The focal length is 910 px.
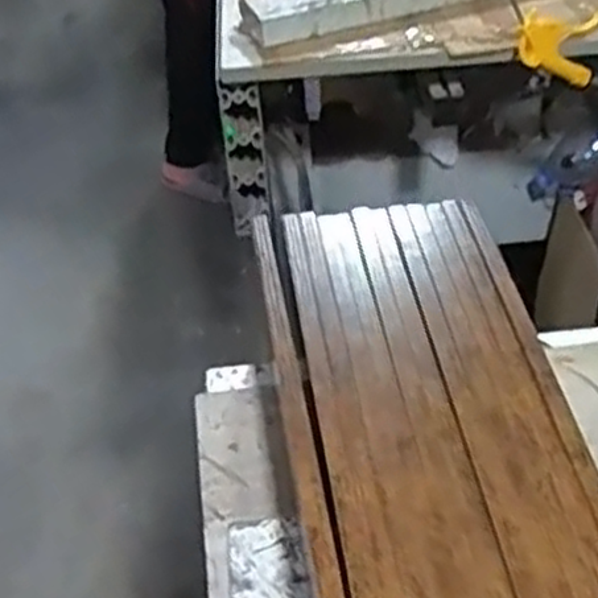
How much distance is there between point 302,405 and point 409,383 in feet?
0.220

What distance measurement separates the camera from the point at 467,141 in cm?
162.8

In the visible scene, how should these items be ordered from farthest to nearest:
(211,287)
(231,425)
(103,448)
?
(211,287), (103,448), (231,425)

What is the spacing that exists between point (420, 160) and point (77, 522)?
949 mm

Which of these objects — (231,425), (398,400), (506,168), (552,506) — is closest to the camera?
(552,506)

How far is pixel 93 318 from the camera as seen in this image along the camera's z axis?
2227 millimetres

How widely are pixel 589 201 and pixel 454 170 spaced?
248 millimetres

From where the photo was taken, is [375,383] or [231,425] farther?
[231,425]

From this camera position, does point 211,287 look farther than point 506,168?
Yes

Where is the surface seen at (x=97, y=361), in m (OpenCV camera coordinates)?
(-0.463, 0.142, 2.084)

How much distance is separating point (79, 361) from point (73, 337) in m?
0.111

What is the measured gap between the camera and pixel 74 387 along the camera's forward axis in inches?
79.93

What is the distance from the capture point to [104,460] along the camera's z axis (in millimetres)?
1867

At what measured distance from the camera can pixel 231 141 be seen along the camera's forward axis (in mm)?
1234

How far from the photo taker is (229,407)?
656 mm

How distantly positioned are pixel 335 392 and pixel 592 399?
0.685 ft

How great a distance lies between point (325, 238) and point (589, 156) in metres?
1.043

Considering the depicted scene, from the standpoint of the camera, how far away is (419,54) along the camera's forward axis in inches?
44.79

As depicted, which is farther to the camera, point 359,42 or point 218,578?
point 359,42

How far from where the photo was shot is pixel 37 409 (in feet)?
6.571

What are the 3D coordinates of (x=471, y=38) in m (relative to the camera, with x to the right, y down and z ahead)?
(0.211, -0.317, 1.143)

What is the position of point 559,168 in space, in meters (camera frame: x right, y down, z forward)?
(0.448, -0.224, 1.599)

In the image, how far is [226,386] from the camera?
27.03 inches
